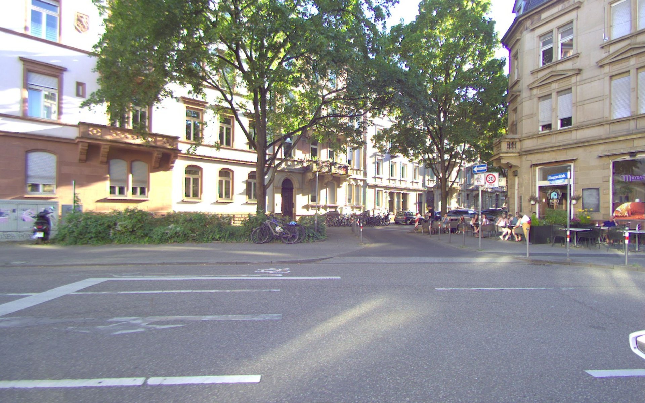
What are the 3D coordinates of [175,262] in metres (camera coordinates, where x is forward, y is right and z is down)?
(9.27, -4.19, 1.59)

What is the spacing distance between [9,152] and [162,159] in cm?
714

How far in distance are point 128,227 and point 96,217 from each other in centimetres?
117

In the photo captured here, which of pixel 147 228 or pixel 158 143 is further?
pixel 158 143

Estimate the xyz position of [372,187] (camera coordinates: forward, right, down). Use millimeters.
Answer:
(36457, 5215, -1722)

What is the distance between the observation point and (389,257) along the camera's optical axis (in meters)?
10.7

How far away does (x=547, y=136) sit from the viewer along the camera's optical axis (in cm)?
1838

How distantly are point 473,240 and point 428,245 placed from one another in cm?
308

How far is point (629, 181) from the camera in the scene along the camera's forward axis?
18.2 metres

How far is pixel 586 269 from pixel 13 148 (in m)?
24.1

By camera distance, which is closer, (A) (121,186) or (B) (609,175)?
(B) (609,175)

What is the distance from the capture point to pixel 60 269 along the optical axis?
7.94m

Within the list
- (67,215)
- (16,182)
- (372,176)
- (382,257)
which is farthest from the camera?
(372,176)

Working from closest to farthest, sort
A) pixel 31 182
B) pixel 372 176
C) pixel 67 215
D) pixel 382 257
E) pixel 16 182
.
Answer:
pixel 382 257
pixel 67 215
pixel 16 182
pixel 31 182
pixel 372 176

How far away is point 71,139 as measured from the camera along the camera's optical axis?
18.0 m

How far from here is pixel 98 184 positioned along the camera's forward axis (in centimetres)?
1890

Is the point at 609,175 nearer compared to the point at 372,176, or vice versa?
the point at 609,175

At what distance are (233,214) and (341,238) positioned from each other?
12415 mm

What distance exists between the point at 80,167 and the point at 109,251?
10.8m

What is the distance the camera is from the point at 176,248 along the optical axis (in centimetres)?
1135

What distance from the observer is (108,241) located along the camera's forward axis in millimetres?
12717

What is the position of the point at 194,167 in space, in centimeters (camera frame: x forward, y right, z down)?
(2309, -912, -244)

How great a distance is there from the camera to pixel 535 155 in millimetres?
18981
